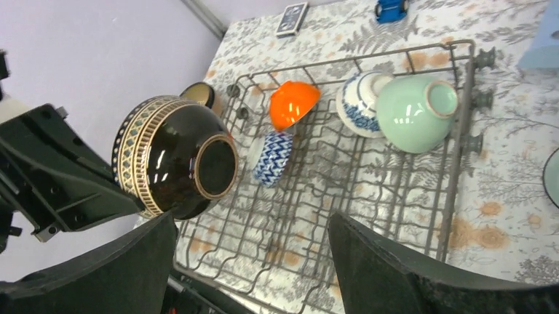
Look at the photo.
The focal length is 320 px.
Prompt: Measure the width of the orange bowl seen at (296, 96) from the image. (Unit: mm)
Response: The breadth of the orange bowl seen at (296, 96) is about 100 mm.

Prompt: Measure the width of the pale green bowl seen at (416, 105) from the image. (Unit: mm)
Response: The breadth of the pale green bowl seen at (416, 105) is about 106 mm.

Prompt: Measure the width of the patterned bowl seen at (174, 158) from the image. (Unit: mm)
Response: The breadth of the patterned bowl seen at (174, 158) is about 92 mm.

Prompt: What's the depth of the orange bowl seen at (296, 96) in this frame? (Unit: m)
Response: Relative to the camera, the orange bowl seen at (296, 96) sits at a depth of 0.586 m.

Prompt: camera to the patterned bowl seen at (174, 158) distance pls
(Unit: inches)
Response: The patterned bowl seen at (174, 158) appears at a camera distance of 9.0 in.

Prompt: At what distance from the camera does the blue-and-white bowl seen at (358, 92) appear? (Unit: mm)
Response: The distance between the lens and the blue-and-white bowl seen at (358, 92) is 488 mm.

